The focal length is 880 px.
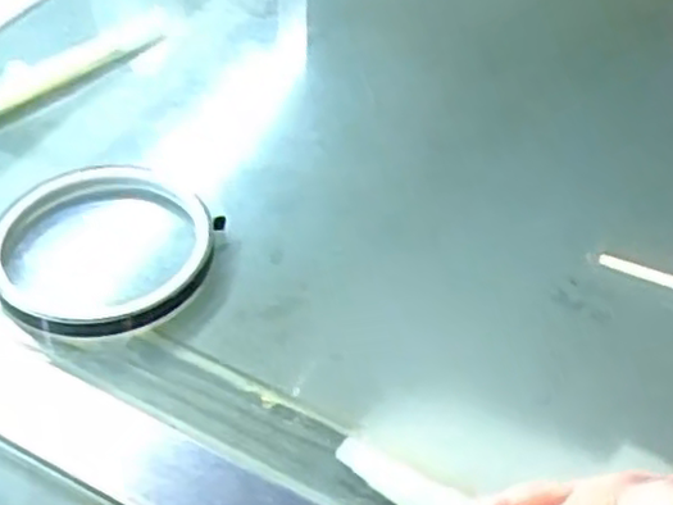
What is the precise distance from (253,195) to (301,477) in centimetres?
13.6

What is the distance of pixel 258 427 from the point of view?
0.300 m

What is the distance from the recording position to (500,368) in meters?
0.319

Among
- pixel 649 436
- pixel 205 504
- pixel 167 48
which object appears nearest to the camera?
pixel 205 504

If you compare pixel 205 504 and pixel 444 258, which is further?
pixel 444 258

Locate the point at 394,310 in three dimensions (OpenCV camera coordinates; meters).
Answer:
(0.022, 0.022, 0.331)

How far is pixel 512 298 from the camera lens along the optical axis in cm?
33.9

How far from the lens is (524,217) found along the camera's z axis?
370mm

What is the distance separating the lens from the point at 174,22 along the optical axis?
471 mm

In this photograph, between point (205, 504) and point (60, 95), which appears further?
point (60, 95)

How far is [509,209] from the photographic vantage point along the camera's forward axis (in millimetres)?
375

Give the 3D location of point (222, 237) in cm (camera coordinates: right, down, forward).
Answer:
(-4.6, -0.6, 35.7)

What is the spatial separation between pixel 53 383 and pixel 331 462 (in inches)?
3.88

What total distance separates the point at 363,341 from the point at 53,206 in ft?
0.468

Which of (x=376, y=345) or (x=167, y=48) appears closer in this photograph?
(x=376, y=345)

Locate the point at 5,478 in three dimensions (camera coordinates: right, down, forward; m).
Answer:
(-0.105, 0.072, 0.277)

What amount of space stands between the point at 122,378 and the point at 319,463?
7.7 cm

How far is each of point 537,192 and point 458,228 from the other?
4.7 centimetres

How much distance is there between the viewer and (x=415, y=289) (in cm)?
34.0

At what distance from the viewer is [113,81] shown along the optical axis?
44.1 cm

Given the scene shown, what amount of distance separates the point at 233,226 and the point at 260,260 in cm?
2.2

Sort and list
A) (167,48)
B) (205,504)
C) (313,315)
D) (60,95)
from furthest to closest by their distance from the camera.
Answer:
1. (167,48)
2. (60,95)
3. (313,315)
4. (205,504)

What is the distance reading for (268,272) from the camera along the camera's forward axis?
34.6cm
